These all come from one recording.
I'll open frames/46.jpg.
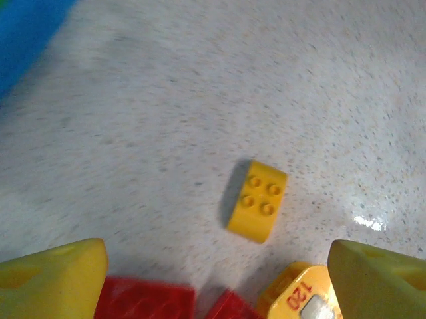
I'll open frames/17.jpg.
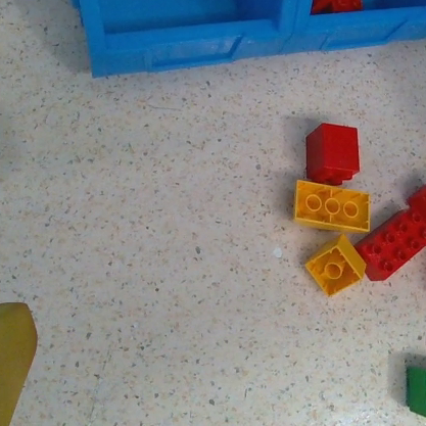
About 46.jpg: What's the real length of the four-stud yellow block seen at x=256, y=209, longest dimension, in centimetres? roughly 6.0 cm
